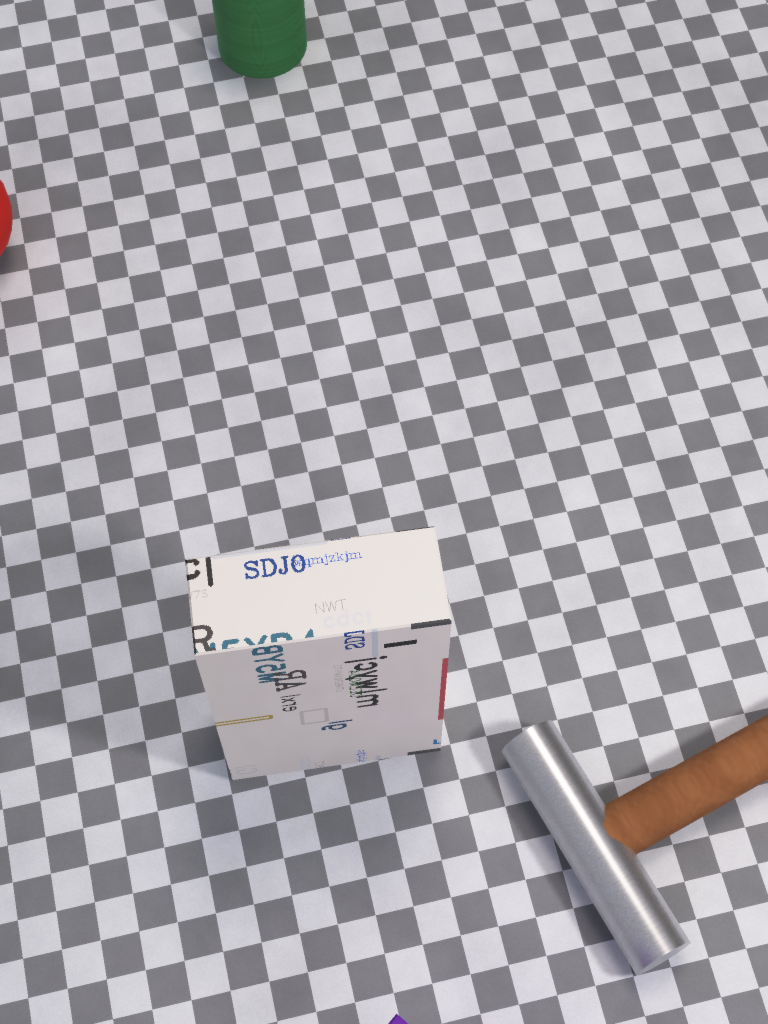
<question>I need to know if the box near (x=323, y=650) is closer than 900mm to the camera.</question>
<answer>yes</answer>
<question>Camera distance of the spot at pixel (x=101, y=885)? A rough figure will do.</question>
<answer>704mm</answer>
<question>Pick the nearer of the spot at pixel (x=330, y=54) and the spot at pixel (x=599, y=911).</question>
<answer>the spot at pixel (x=599, y=911)</answer>
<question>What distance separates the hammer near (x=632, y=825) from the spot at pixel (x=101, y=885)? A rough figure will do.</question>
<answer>231mm</answer>
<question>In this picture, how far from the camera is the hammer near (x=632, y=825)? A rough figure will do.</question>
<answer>689mm</answer>
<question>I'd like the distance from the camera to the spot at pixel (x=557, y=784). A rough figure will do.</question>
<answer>696mm</answer>
